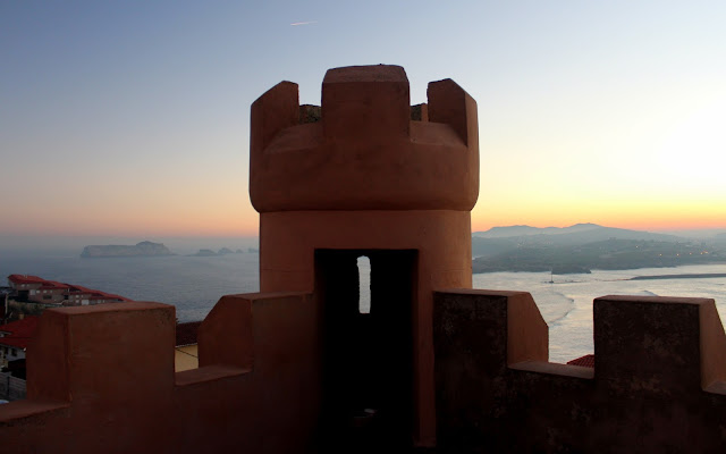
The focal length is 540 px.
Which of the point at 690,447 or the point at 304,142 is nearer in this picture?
the point at 690,447

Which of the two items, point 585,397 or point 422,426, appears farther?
point 422,426

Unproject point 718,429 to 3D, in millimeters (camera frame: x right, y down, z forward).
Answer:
(2499, 1423, 3799)

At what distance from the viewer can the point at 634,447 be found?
164 inches

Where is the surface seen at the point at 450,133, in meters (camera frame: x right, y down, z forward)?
(1.02, -1.09, 6.30)

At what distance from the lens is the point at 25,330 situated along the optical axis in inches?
1013

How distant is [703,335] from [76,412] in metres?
4.51

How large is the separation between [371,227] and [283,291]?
125 cm

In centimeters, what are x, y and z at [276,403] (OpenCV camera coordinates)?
(-85, 173, 529)

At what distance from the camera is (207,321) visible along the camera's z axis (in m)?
5.26

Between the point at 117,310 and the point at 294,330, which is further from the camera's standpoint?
the point at 294,330

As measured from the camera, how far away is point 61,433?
3.65 meters

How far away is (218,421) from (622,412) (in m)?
3.32

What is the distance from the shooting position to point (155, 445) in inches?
166

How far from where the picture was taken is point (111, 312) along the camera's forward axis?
13.0ft

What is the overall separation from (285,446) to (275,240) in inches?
88.9

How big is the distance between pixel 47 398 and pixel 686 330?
15.2 ft

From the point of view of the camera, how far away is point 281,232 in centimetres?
625

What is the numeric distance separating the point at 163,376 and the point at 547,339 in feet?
12.3

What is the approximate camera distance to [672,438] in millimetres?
4012

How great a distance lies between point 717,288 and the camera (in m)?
77.6
